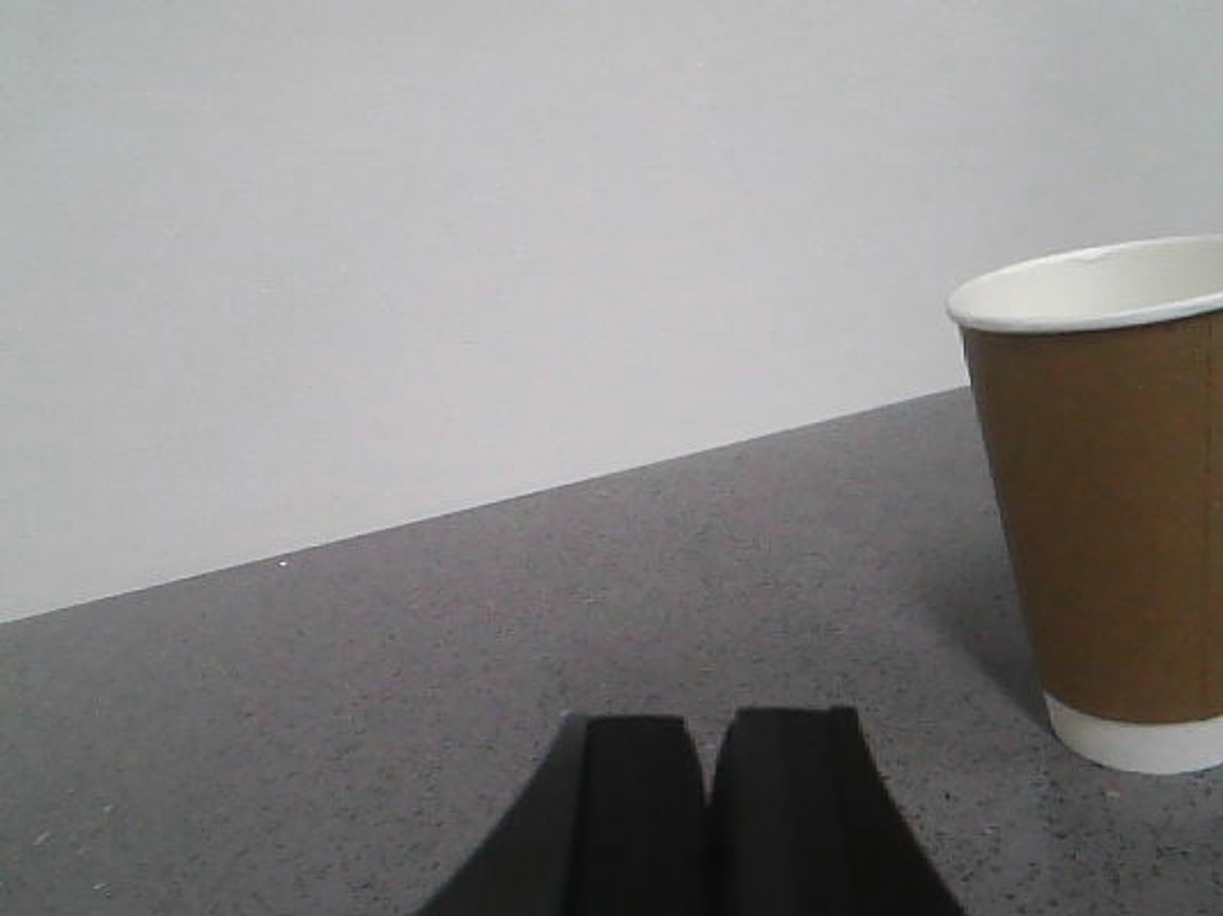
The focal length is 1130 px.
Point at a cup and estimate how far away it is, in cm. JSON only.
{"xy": [1130, 366], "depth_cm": 26.0}
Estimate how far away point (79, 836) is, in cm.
39.5
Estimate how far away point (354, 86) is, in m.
0.596
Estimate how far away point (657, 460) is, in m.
0.687
